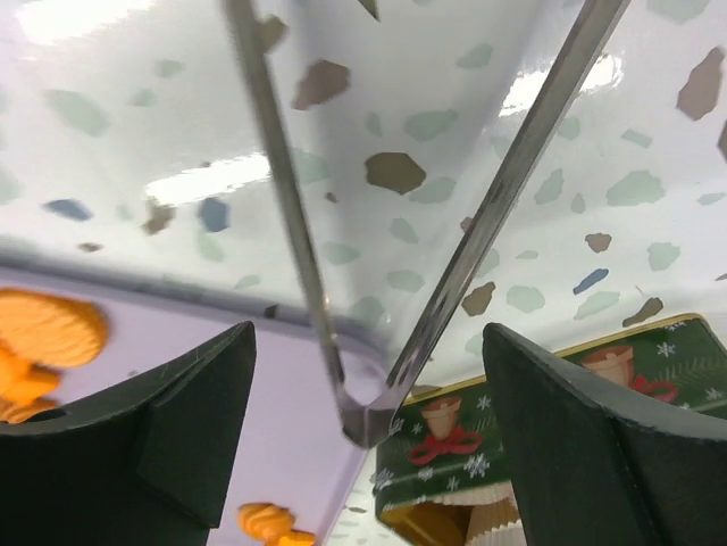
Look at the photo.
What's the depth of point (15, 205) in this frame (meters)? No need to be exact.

0.17 meters

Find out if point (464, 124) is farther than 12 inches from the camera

nope

